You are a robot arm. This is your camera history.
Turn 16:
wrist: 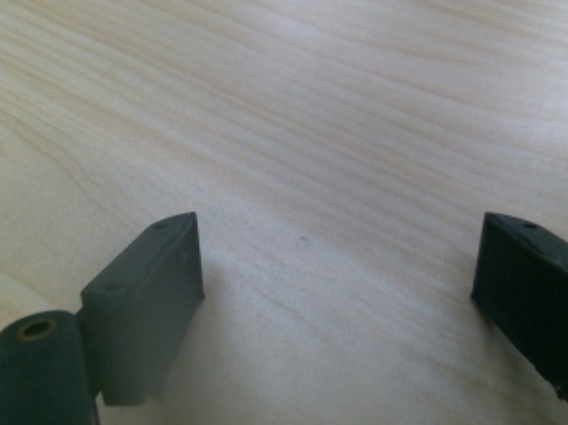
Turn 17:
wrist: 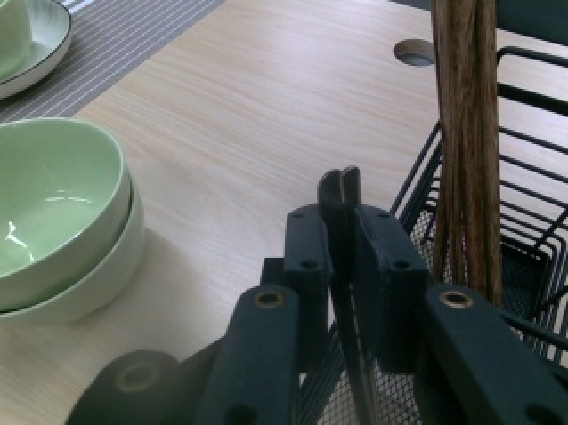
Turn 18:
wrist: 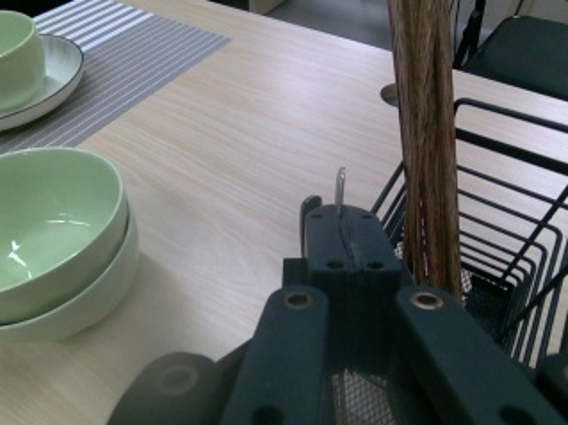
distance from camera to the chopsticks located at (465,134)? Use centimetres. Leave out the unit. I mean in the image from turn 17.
15.8
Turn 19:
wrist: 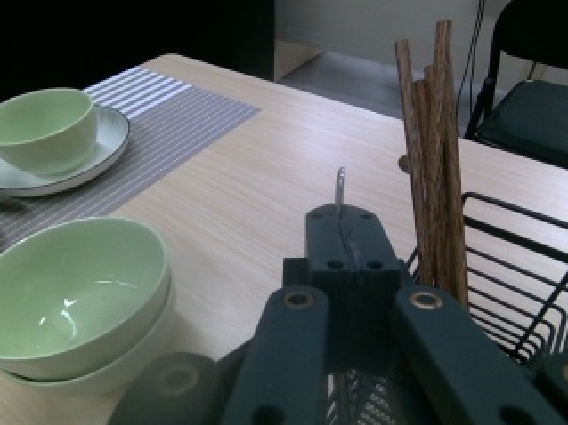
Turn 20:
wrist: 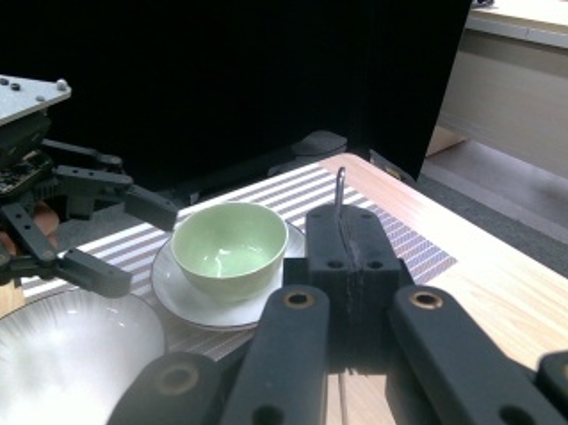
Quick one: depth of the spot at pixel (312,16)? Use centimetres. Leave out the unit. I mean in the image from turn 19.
170.4
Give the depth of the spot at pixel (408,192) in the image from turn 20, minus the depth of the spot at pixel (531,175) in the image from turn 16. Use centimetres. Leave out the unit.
48.0
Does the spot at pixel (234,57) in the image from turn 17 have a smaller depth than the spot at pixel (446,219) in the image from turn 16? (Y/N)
N
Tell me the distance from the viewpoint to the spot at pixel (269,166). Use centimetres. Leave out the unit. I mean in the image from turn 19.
47.5
